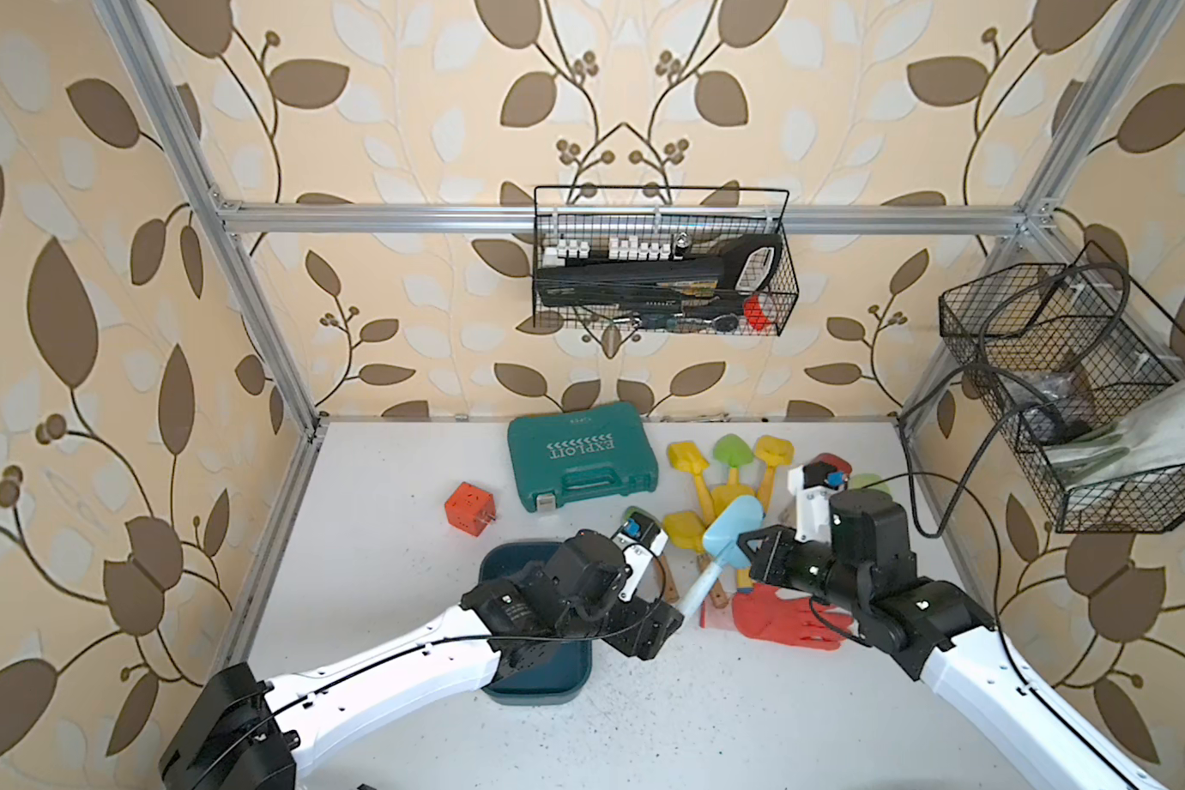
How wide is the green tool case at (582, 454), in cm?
16.8
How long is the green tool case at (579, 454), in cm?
25.0
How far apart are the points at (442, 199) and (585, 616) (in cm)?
65.8
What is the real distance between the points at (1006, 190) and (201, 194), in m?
1.15
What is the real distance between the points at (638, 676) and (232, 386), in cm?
79.7
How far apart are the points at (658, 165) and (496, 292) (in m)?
0.31
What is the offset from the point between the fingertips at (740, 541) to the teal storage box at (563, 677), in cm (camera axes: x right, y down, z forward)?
-22.3, 18.4, 4.1
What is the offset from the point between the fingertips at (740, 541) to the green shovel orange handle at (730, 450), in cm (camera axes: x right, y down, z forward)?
8.3, -13.4, 37.6
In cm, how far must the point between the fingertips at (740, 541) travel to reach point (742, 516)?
3.3
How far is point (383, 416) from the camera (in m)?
1.27
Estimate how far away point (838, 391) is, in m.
1.21
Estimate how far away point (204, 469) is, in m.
0.95
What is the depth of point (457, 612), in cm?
55.4
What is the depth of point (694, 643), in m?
0.94
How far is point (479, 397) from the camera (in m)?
1.22
